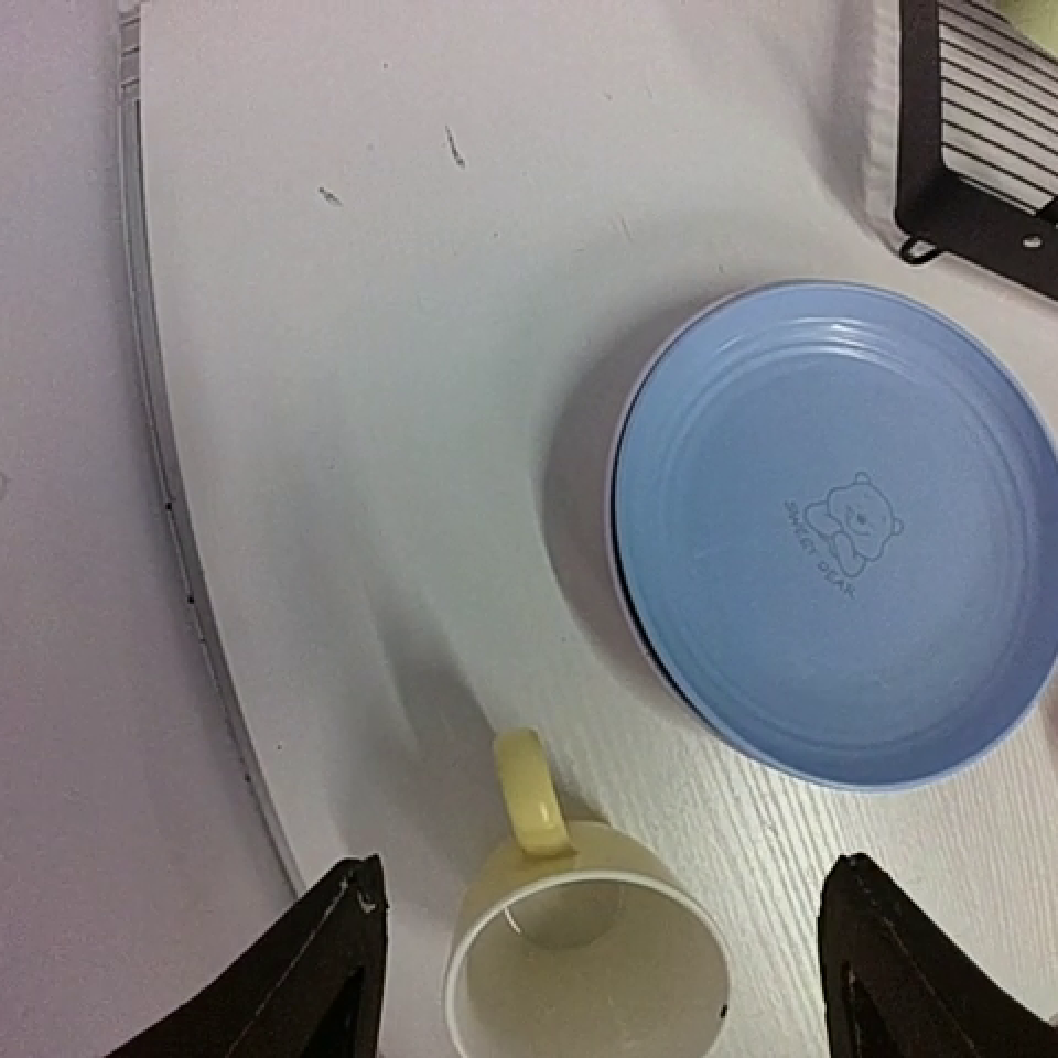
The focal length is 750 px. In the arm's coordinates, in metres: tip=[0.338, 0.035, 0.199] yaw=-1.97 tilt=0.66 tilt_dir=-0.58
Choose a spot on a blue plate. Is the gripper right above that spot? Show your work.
Blue plate: pixel (843, 523)
Where the gripper would land: (554, 790)
Gap right in the image: about 0.118 m
Gap up in the image: about 0.089 m
Image right, in the arm's axes = (cos(yaw), sin(yaw)) = (cos(-1.97), sin(-1.97)) = (-0.389, -0.921)
Image up, in the arm's axes = (-sin(yaw), cos(yaw)) = (0.921, -0.389)
Move = gap right * image right + gap up * image up = 0.118 * (-0.389, -0.921) + 0.089 * (0.921, -0.389) = (0.036, -0.143) m
Target = tip + move = (0.338, 0.035) + (0.036, -0.143) = (0.374, -0.108) m
Distance to move = sqrt(0.036^2 + (-0.143)^2) = 0.147 m
Lined up (within 0.02 m)? 0.147 >= 0.02, so no
